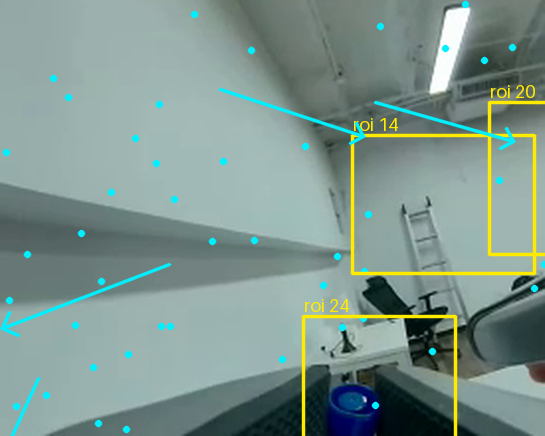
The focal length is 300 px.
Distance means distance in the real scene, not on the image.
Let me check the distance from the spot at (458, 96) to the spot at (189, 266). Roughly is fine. ~3.6 m.
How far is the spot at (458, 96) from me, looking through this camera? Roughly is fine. ~3.0 m.
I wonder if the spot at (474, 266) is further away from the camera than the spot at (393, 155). No.
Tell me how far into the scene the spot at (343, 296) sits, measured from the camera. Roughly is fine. ~1.7 m.
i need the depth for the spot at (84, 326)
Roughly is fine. ~0.5 m.
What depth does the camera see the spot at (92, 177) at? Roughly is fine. ~0.5 m.
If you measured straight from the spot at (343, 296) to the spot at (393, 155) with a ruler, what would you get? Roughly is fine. ~3.0 m.
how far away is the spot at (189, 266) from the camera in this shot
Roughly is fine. ~0.9 m.
